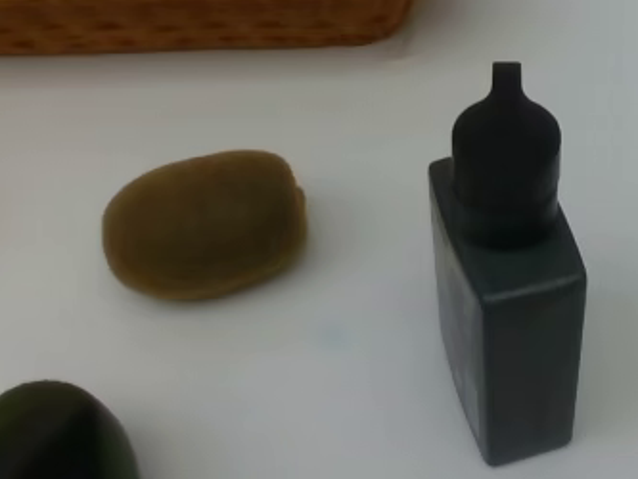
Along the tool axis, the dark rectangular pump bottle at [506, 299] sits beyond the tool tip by 19 centimeters.
